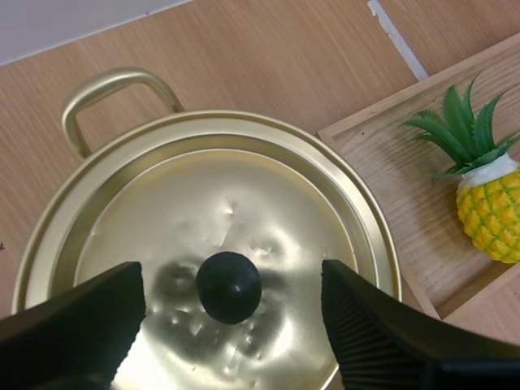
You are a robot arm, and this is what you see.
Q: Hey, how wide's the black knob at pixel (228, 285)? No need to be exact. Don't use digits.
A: One inch
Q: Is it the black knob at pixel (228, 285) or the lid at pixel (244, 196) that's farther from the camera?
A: The lid
